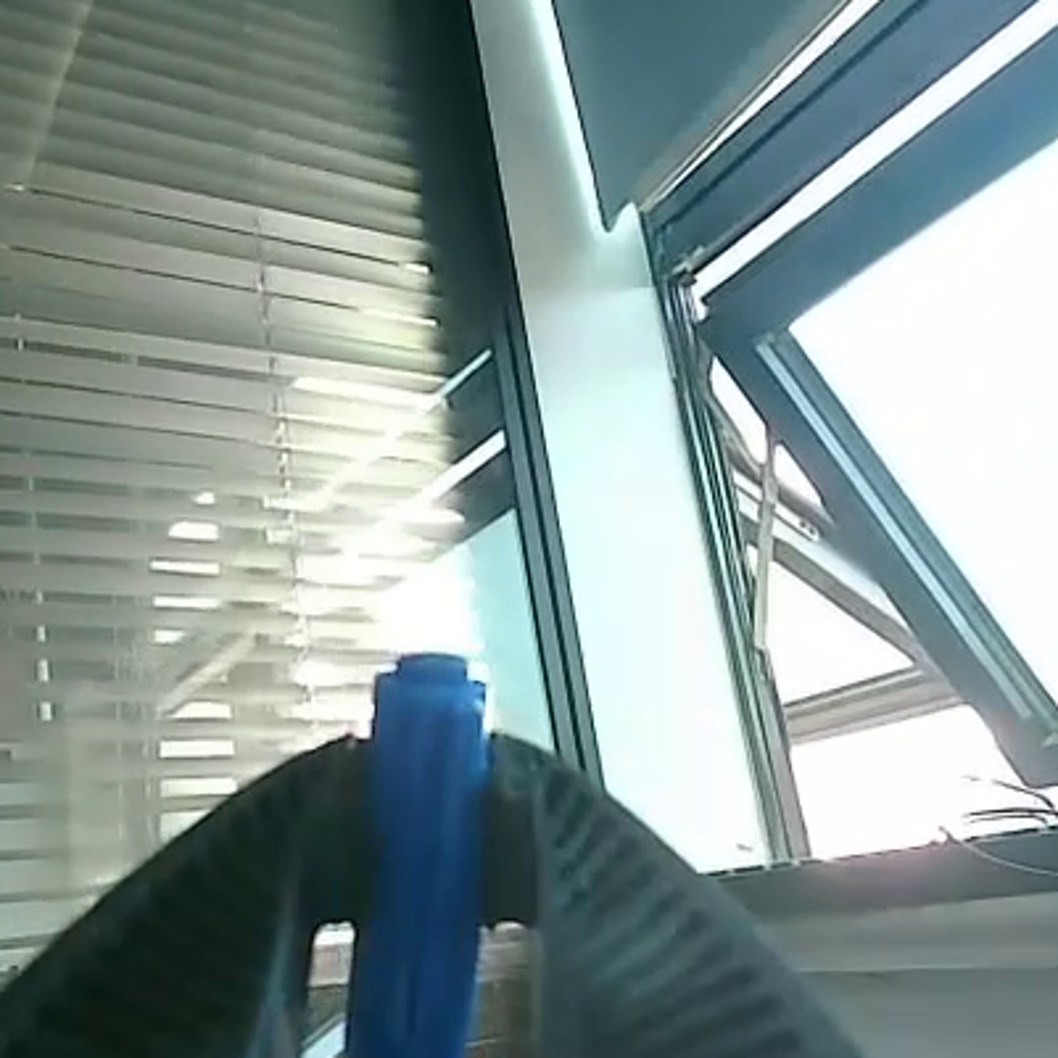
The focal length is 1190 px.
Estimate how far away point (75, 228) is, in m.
0.793
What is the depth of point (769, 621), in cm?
100.5
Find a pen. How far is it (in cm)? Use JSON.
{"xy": [420, 887], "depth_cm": 12.0}
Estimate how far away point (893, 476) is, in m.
1.003
